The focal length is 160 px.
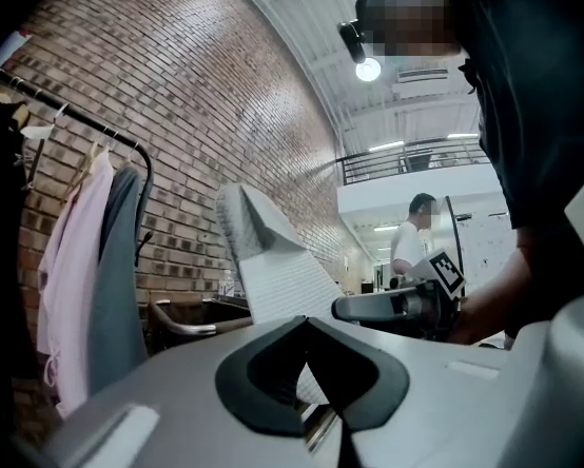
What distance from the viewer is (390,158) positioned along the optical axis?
3.054m

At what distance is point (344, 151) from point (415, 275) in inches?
190.33

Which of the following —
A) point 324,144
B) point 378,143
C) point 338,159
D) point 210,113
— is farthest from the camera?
point 378,143

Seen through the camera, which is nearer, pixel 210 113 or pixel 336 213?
pixel 210 113

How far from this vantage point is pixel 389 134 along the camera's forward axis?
154.84 inches

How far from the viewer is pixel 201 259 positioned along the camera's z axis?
28.95 inches

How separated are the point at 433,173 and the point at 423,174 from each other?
21.2 centimetres

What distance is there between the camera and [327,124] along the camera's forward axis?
11.393 feet

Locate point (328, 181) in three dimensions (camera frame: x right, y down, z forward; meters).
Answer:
(0.654, -0.961, 2.792)

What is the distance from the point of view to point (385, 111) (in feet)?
11.229

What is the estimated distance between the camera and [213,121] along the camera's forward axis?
843mm

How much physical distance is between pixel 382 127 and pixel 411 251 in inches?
192.89

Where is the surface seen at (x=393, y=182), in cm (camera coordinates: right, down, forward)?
(195.2, -102.0, 267.3)

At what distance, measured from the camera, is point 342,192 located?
3.226 m

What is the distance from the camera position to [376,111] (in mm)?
3510

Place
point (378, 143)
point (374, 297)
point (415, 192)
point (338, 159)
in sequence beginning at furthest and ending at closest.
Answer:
point (378, 143), point (338, 159), point (415, 192), point (374, 297)

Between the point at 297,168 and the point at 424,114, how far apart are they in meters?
4.703

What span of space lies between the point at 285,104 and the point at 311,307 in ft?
7.572

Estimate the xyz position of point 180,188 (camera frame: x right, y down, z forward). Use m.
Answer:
(-0.534, -0.223, 0.677)

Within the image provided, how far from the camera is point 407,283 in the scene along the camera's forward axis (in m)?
0.182

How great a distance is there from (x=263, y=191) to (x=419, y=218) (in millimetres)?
1177

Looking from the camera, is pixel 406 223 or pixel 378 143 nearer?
pixel 406 223
